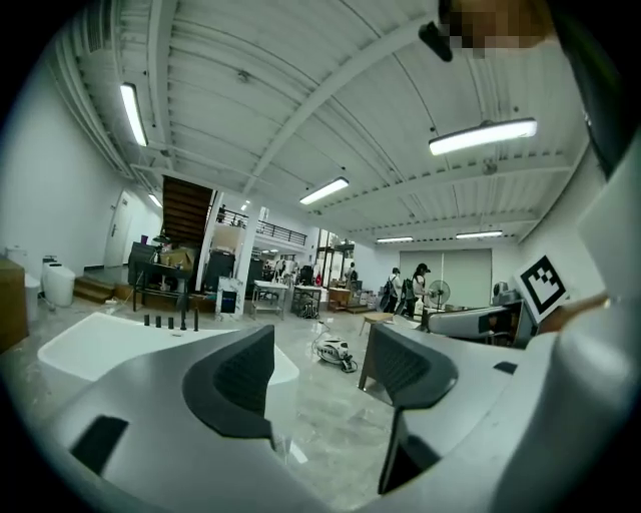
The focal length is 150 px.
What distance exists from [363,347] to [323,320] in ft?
5.064

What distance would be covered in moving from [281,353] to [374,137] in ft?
7.937

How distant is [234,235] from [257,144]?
316.2cm

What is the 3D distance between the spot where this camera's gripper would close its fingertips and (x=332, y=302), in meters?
5.120

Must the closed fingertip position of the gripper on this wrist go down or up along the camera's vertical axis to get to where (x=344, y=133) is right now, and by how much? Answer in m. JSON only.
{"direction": "up", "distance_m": 1.557}

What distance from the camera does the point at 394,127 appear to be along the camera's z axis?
52.35 inches

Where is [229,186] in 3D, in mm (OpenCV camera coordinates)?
(-2108, -1521, 2895)

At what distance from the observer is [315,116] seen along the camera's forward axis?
4.509 feet

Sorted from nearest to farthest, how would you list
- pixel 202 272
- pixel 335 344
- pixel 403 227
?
pixel 335 344
pixel 202 272
pixel 403 227

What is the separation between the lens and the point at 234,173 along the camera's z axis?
265.7 centimetres

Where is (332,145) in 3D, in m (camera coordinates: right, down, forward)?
(0.106, -1.496, 1.808)

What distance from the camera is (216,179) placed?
2.699 metres

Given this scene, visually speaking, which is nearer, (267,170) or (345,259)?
(267,170)

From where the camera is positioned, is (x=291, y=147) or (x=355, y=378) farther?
(x=291, y=147)

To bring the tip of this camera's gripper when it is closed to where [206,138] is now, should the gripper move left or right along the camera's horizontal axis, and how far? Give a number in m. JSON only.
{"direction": "left", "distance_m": 1.834}

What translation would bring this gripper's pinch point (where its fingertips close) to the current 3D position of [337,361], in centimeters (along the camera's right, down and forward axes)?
(15.7, 132.0, 159.9)

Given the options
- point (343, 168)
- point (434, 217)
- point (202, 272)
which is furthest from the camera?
point (434, 217)

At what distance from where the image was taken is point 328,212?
12.383 feet

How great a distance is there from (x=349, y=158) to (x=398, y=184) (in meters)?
0.993

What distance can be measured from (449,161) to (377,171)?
109.1cm

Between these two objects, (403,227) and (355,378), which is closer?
(355,378)

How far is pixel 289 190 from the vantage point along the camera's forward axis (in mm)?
3234

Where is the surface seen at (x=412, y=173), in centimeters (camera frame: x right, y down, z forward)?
(138.5, -127.9, 202.3)

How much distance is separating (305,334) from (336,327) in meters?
0.932

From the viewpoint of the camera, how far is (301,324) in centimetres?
325.3

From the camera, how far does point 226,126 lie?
1.486 m

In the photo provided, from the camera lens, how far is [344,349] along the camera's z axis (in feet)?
5.816
